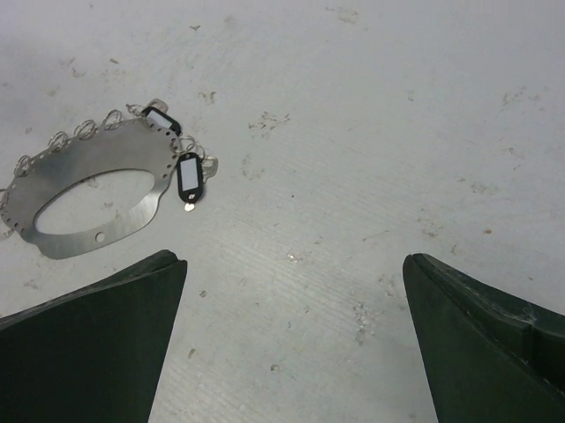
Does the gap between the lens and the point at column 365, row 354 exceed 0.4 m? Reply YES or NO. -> NO.
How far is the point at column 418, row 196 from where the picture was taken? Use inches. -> The camera is 11.7 in from the point at column 418, row 196.
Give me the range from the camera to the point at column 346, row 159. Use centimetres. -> 32.1 cm from the camera.
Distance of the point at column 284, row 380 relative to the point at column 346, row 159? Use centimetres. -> Just about 17.8 cm.
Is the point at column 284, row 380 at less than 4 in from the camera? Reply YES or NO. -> NO.
